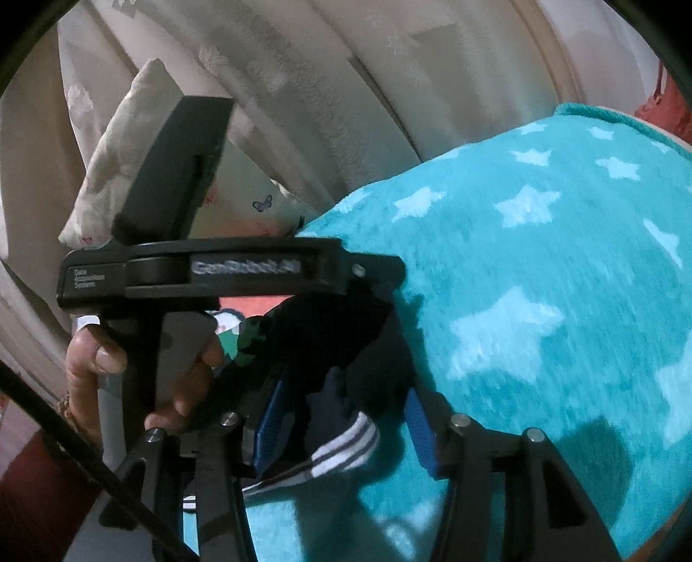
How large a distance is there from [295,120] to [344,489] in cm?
37.5

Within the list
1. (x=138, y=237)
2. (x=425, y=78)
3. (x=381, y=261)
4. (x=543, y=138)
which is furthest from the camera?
(x=425, y=78)

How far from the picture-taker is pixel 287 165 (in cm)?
31.9

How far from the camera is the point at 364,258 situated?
0.401 ft

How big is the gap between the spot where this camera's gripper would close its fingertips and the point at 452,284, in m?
0.082

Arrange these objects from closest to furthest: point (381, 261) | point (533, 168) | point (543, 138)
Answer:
point (381, 261) < point (533, 168) < point (543, 138)

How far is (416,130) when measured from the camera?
300 mm

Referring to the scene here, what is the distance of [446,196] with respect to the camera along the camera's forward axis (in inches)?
8.71

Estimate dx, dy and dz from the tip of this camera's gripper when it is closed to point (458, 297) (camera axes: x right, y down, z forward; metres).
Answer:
(0.065, -0.037, 0.012)

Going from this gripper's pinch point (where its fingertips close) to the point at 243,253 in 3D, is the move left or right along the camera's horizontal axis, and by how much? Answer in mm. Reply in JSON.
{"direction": "left", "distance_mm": 32}

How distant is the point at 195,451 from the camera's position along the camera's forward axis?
0.203 feet

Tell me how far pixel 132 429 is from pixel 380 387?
0.422ft

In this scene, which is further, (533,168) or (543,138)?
(543,138)

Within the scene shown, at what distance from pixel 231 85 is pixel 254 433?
1.186 feet

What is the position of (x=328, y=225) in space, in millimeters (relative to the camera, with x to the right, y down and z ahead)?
(-17, -85, 302)

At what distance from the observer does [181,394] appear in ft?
0.355

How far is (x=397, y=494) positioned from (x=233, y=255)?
0.112 metres

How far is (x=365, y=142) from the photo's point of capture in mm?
313

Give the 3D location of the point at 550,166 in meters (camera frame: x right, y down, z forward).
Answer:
(0.196, -0.124, 0.168)

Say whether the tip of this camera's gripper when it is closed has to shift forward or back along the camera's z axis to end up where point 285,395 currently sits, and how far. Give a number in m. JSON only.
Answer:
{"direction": "back", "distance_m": 0.032}

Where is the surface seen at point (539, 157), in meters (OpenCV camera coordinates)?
(0.201, -0.143, 0.186)

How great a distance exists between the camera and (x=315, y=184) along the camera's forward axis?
344 millimetres

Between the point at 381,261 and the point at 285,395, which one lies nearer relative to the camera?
the point at 285,395

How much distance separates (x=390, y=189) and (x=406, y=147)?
3.59 inches

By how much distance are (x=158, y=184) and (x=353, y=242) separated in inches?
7.59

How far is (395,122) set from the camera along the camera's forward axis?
29.4 cm

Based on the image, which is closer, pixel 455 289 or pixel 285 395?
pixel 285 395
